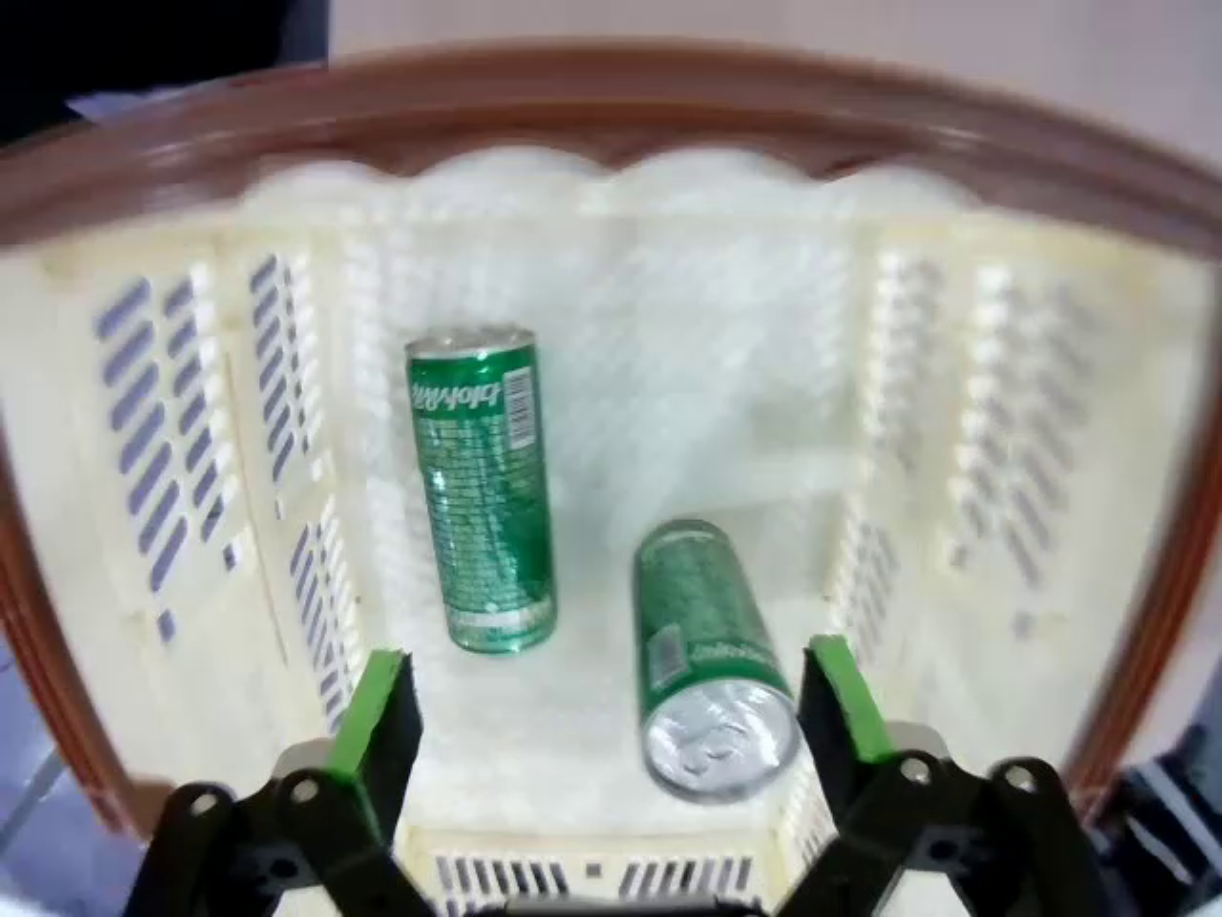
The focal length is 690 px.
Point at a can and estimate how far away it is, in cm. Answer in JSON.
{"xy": [472, 377], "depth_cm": 24.1}
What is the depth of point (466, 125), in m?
0.08
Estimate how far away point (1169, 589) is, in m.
0.11
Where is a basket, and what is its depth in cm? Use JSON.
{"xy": [829, 339], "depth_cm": 28.9}
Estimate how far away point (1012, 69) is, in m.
0.24
